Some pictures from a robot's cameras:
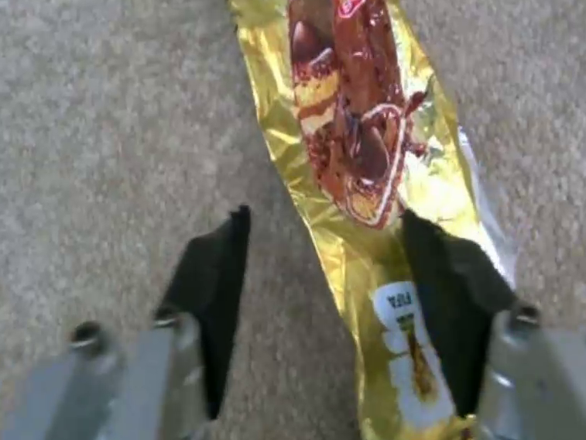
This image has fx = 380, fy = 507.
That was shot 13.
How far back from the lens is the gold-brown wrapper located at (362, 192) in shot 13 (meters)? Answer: 0.13
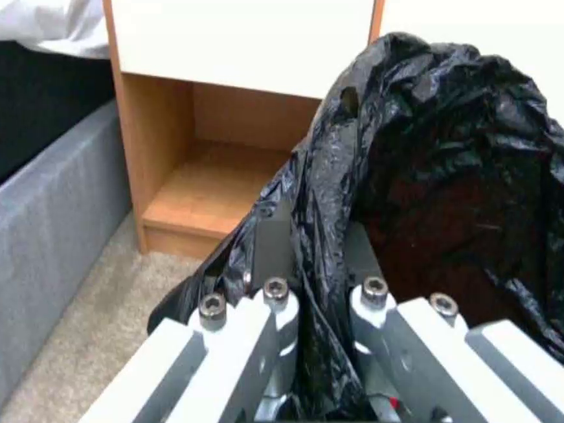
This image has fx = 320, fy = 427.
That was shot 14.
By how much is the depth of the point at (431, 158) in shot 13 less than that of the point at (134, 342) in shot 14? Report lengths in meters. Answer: 0.36
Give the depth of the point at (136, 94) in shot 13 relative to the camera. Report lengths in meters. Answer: 0.16
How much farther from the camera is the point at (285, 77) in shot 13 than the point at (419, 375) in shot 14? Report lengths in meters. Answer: 0.07
